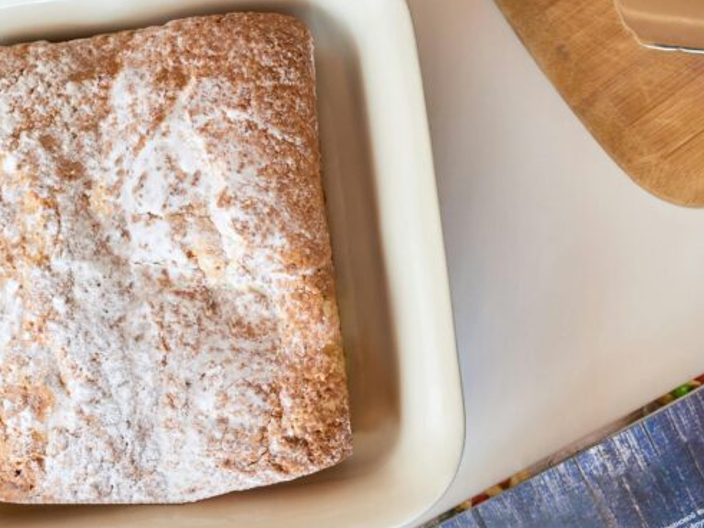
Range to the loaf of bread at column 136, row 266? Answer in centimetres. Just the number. 49.5
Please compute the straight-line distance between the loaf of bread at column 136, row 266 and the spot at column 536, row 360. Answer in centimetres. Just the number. 18.3
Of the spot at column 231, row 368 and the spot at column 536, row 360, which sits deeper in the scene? spot at column 536, row 360
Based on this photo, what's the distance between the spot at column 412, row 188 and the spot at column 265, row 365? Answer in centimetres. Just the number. 8.8
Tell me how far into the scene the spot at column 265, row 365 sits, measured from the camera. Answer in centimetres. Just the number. 50.0
